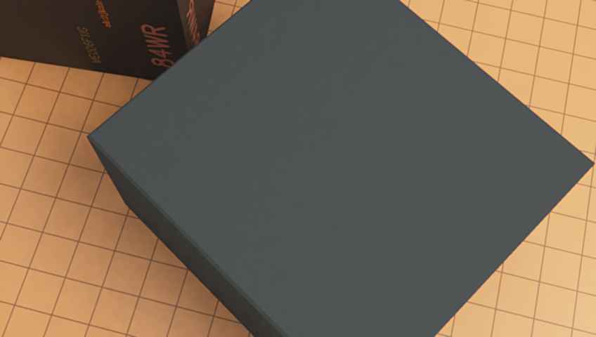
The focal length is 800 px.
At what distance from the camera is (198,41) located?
10.54 inches

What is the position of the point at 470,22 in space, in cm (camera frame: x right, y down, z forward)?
(6.2, -5.3, 28.8)

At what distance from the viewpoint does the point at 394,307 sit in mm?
192

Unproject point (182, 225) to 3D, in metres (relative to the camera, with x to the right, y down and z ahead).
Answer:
(-0.029, 0.014, 0.199)

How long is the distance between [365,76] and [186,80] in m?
0.048

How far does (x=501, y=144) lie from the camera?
208mm

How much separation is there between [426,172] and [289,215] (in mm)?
37

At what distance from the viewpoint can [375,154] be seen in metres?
0.207

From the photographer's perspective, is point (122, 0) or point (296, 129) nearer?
point (296, 129)

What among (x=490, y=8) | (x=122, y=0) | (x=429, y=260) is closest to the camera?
(x=429, y=260)

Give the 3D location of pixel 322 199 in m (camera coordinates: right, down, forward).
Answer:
(0.006, 0.008, 0.202)

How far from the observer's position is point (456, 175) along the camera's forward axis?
20.5 centimetres

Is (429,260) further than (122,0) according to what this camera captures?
No

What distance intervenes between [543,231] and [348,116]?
0.298 feet

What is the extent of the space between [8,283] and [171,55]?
0.089m

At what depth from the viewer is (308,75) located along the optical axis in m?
0.214

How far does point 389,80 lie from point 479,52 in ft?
0.270

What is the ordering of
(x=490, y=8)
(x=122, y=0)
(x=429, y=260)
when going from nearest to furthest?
(x=429, y=260), (x=122, y=0), (x=490, y=8)

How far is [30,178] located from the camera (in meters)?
0.263

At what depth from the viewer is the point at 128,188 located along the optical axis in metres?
0.219

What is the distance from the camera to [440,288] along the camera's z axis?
7.65 inches

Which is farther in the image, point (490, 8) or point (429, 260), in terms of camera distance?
point (490, 8)

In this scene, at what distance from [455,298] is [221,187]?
6.4cm
